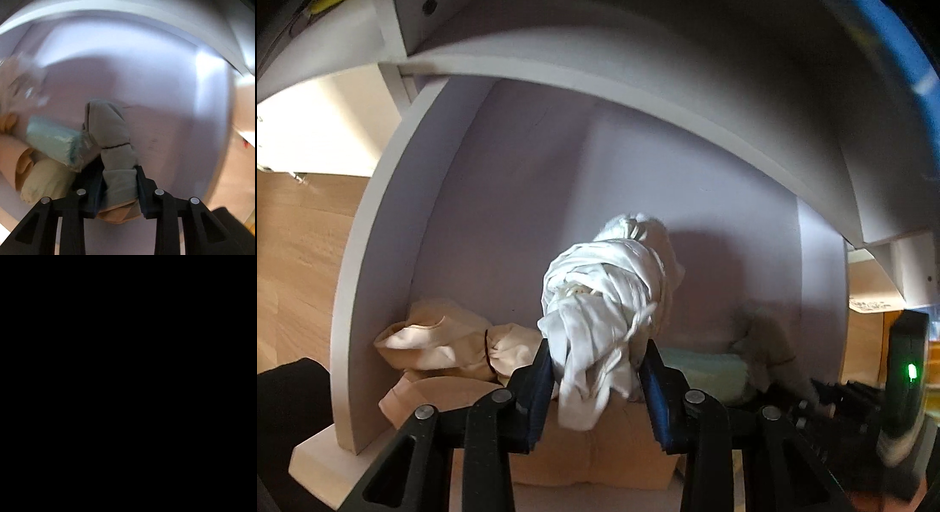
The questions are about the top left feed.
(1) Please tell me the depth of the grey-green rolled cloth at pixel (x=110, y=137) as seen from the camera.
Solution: About 102 millimetres
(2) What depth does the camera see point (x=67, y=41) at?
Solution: About 171 millimetres
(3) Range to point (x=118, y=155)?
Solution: About 106 millimetres
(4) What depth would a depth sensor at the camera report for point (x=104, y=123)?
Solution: About 101 millimetres
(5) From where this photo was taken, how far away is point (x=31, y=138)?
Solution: About 115 millimetres
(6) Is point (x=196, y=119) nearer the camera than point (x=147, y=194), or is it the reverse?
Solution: Point (x=147, y=194)
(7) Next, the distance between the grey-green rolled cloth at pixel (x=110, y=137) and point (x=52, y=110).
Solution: About 125 millimetres
